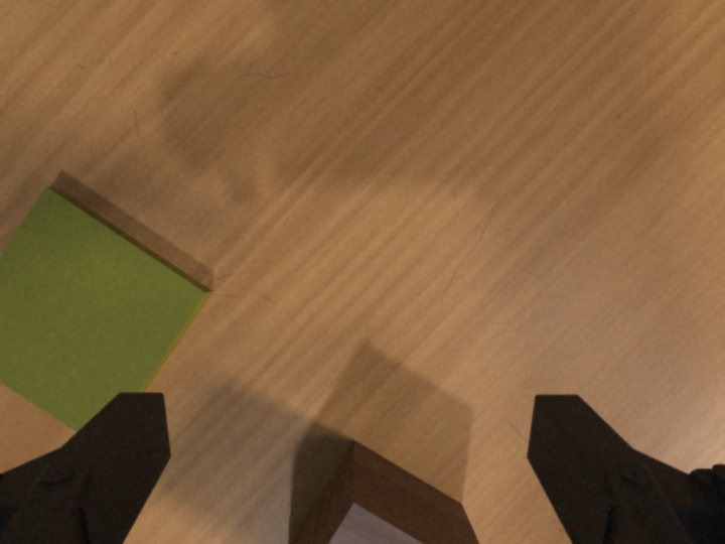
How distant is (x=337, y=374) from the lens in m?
0.190

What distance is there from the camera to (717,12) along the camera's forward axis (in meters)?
0.190

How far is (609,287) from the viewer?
0.628ft

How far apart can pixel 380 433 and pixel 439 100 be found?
13.2 centimetres

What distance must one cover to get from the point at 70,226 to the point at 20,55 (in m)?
0.070

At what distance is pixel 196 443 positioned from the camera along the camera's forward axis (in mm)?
190

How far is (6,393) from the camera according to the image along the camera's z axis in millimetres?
188

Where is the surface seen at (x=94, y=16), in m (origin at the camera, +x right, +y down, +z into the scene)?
(-0.102, -0.097, 0.185)

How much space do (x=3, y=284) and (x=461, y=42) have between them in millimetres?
193

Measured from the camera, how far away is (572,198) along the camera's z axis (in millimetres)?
190

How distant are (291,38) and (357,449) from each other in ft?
0.519

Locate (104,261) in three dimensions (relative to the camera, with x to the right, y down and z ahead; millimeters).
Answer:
(-94, -4, 178)

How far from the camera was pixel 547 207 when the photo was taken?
190 millimetres

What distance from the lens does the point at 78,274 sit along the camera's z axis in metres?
0.178
